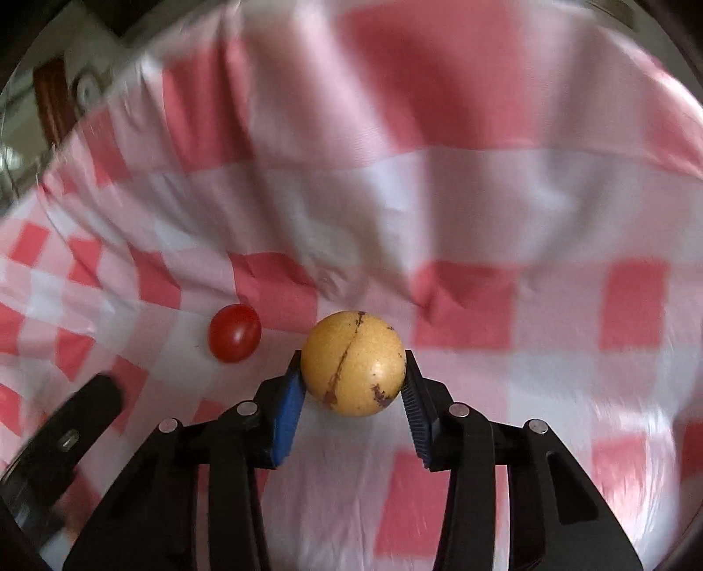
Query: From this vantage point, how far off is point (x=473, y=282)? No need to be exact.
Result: around 12 centimeters
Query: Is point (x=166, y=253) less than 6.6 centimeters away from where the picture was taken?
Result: no
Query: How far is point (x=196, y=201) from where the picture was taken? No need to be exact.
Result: around 12 centimeters
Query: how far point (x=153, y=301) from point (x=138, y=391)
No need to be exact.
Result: around 8 centimeters
